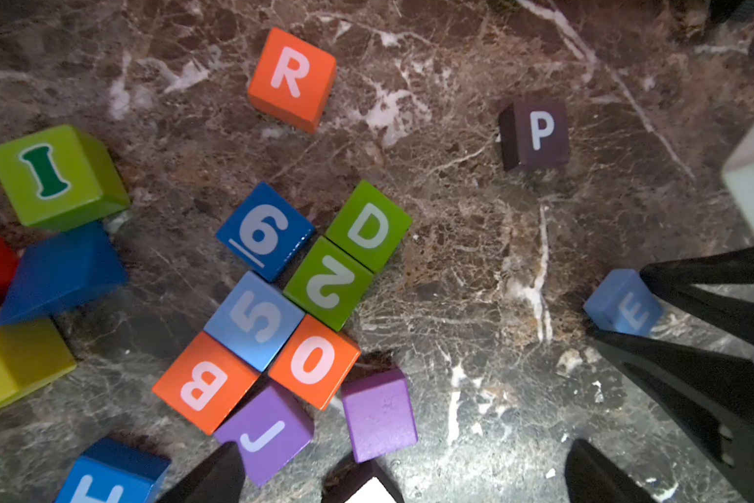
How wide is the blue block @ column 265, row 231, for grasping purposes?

approximately 2.9cm

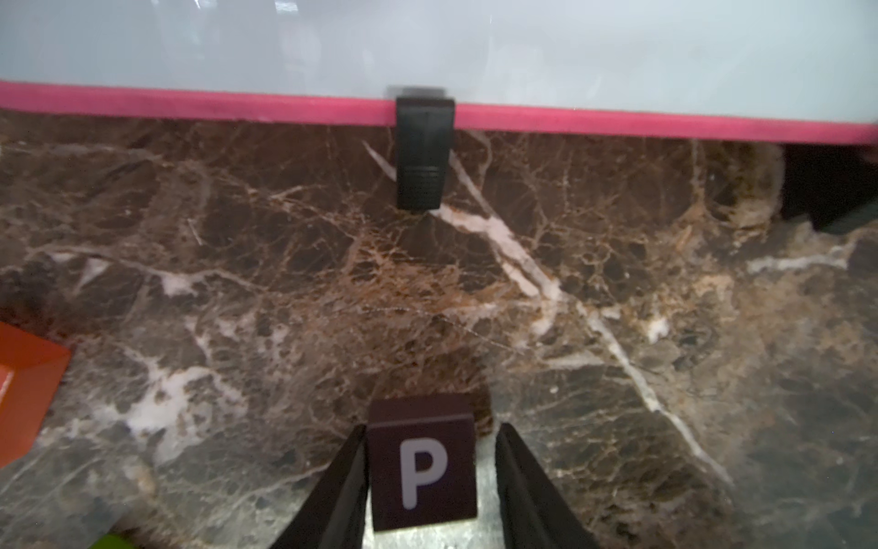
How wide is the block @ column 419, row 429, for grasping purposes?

approximately 2.9cm

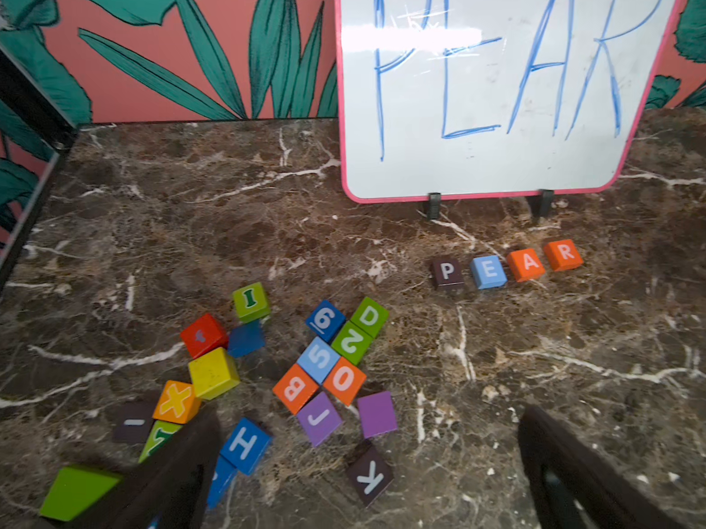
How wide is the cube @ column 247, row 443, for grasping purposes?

approximately 3.1cm

